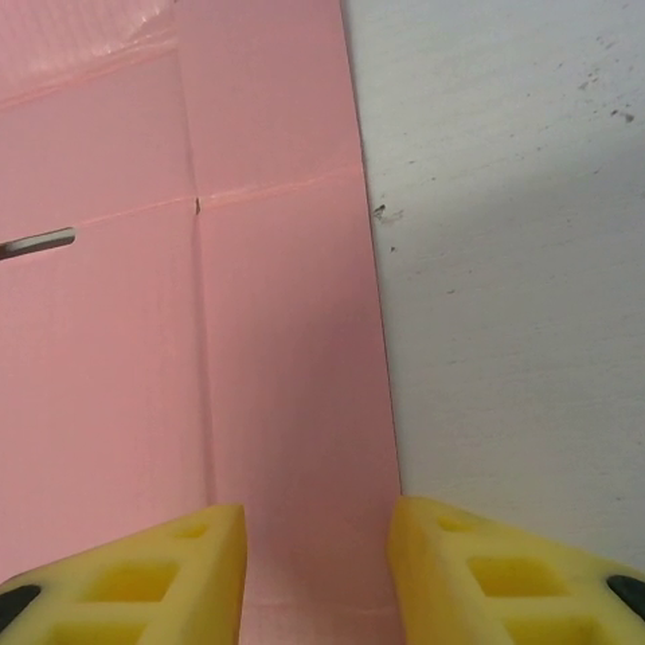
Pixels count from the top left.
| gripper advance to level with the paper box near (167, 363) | 2.1 centimeters |
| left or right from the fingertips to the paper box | left |
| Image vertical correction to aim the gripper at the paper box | up |
